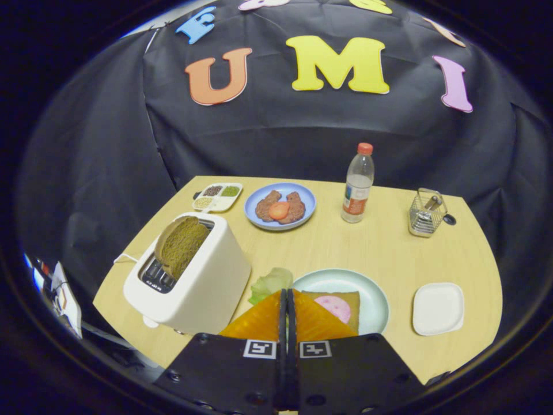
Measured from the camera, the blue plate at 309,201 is 55 centimetres away.
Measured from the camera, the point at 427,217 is 35 centimetres away.
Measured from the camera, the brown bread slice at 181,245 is 23 centimetres away.
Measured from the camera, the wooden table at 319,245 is 43 centimetres away.
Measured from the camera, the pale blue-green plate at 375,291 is 28 centimetres away.
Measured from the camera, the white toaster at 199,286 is 21 centimetres away.
